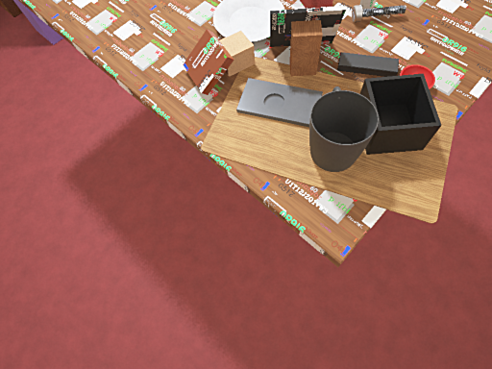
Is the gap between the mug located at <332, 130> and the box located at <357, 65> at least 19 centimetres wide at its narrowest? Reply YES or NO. NO.
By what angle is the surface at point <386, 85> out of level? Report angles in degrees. 89°.
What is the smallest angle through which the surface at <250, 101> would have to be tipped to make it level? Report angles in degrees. 0°.
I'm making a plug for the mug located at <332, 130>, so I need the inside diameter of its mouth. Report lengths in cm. 9 centimetres.
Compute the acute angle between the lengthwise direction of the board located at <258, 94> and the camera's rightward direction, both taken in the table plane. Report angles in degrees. 17°.
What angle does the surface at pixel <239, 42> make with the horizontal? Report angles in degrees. 0°.
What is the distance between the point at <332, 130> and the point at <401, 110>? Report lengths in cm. 13 centimetres.
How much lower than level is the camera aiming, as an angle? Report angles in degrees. 65°.
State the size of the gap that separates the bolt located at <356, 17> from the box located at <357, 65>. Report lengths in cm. 9 centimetres.
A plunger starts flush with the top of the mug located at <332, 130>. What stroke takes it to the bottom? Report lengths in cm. 10 centimetres.
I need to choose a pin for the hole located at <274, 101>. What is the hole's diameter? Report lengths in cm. 4 centimetres.
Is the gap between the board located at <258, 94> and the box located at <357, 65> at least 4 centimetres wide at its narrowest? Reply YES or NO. YES.
